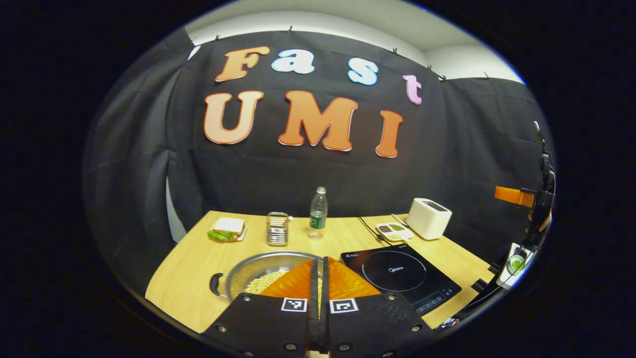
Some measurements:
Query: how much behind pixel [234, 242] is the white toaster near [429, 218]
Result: 3.3in
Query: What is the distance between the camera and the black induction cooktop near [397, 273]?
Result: 12.9in
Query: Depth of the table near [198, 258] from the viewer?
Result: 13.1in
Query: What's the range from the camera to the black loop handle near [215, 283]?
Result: 8.4in
